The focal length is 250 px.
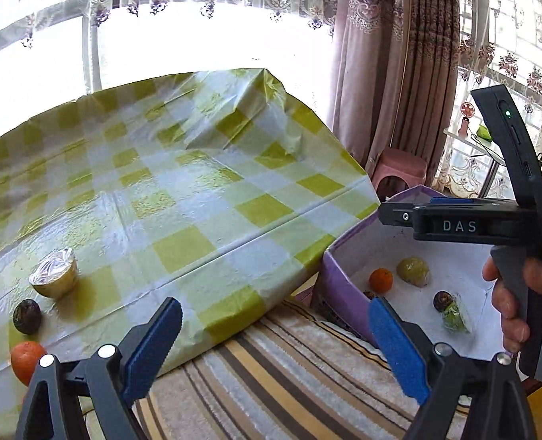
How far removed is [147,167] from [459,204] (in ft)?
1.541

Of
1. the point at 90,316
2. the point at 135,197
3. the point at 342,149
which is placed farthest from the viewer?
the point at 342,149

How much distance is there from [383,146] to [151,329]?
129.9cm

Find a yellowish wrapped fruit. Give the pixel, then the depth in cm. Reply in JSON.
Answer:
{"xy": [412, 269], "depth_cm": 35.5}

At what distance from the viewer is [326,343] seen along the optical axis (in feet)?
0.599

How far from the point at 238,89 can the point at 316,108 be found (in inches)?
29.06

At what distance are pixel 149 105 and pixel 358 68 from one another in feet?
2.811

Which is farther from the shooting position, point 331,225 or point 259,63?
point 259,63

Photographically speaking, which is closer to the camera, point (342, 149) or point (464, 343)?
point (464, 343)

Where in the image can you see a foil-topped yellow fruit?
(55,273)

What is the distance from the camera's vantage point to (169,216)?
29.7 cm

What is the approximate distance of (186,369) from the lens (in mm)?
154

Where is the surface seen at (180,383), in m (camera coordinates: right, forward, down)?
(-0.066, 0.140, 0.117)

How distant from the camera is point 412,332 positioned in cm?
7.1

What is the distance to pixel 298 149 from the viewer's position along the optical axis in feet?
1.402

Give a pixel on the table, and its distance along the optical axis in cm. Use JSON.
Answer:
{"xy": [197, 209], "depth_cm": 31.0}

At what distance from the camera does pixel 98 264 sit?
0.224 meters

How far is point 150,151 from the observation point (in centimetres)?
46.9

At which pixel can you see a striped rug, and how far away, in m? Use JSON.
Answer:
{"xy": [276, 390], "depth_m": 0.135}

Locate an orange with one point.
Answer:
(26,361)

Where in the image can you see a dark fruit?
[27,316]

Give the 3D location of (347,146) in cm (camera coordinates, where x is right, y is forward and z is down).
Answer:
(37.3, 113.9, -36.5)

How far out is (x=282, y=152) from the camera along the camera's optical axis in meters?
0.441
